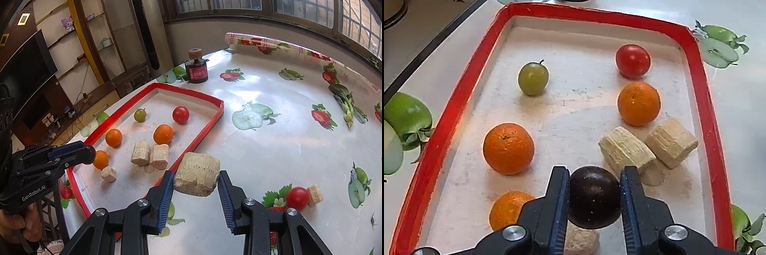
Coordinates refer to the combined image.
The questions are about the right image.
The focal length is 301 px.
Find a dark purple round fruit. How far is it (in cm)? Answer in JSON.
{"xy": [594, 203], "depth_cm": 10.8}
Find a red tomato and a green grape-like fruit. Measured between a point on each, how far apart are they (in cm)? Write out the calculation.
Red tomato: pixel (632, 61), depth ≈ 27.1 cm
Green grape-like fruit: pixel (533, 78), depth ≈ 25.0 cm
Gap in the image plane ≈ 8.8 cm
Depth gap = 27.1 - 25.0 = 2.1 cm
Straight-line distance = √(gap in the image plane² + depth gap²) = √(8.8² + 2.1²) = 9.0 cm
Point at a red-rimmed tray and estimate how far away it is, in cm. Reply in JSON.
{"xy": [701, 82], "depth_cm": 26.3}
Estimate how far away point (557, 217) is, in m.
0.087
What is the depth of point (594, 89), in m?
0.274
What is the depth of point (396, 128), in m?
0.210
